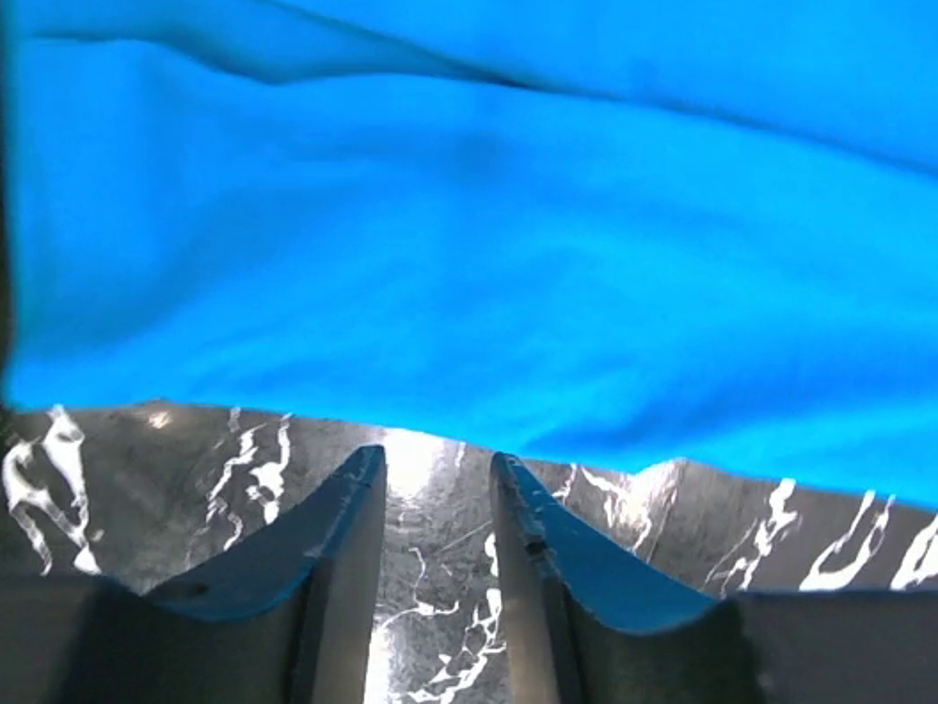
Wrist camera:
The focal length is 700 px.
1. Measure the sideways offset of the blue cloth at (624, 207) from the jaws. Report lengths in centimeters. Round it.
6 centimeters to the right
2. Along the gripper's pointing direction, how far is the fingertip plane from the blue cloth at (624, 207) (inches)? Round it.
roughly 4 inches
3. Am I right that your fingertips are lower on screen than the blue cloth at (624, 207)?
yes
